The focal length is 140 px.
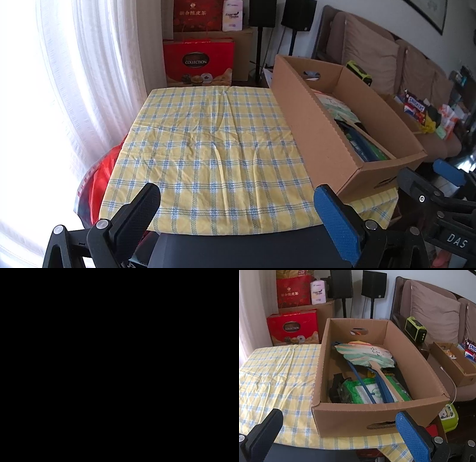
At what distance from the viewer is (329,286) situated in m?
0.907

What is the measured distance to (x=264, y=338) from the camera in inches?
24.32

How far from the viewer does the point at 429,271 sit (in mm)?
944

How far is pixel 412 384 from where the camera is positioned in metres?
0.337

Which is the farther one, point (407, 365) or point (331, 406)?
point (407, 365)

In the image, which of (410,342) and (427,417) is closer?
(427,417)

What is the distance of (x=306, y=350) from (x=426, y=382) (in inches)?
16.68

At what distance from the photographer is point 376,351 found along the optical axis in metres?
0.480

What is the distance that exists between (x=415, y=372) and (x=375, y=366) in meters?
0.108

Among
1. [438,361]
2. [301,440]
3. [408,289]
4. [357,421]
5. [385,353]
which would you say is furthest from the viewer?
[408,289]

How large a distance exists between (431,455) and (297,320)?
2.764 feet

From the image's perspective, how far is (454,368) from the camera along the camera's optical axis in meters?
0.680

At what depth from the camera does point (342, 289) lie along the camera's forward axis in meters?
0.837

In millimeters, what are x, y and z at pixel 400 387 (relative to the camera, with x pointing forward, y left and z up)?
(344, -114, -55)

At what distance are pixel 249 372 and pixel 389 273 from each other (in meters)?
1.254

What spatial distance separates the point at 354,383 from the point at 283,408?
18.9cm

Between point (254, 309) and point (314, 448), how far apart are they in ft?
2.250

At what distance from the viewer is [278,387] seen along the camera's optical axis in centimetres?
33.8

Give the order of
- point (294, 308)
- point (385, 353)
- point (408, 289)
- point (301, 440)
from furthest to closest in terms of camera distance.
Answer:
point (408, 289)
point (294, 308)
point (385, 353)
point (301, 440)

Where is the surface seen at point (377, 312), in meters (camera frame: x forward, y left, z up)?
(1.225, -0.199, 0.513)

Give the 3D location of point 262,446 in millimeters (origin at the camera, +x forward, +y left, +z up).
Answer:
(57, 56, -50)

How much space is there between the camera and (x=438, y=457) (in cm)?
5.0

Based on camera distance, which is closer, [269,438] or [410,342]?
[269,438]
